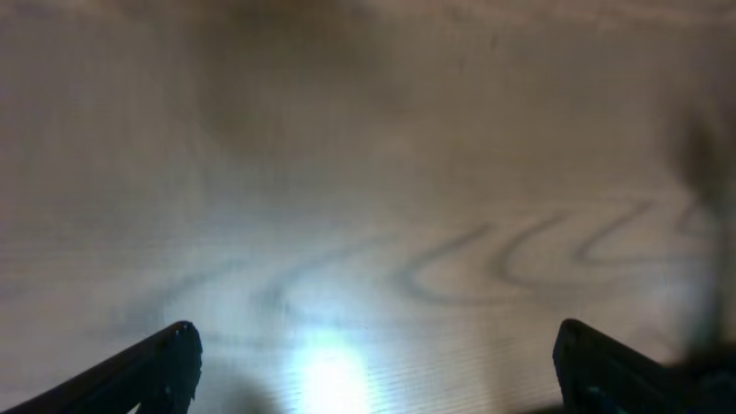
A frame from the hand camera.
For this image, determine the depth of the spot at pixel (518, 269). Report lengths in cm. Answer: about 35.7 centimeters
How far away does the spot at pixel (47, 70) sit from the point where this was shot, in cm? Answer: about 24.6 centimeters
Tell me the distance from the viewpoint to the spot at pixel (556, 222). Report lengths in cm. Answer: about 36.4 centimeters
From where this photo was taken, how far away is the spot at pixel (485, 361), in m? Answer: about 0.357 meters
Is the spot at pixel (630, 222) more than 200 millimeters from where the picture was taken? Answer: yes
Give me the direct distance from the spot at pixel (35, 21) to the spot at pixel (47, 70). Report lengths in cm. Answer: about 3.1 centimeters
